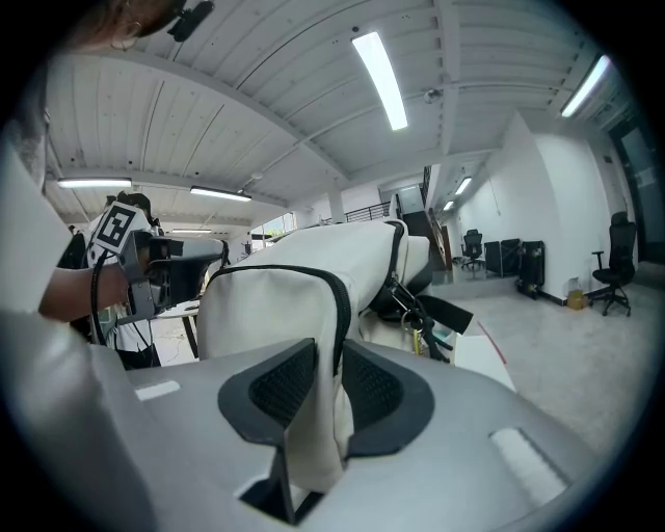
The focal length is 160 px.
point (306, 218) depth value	4.822m
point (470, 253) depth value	3.265m
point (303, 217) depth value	4.827m
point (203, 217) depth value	3.474m
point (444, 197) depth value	4.089m
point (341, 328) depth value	0.106m
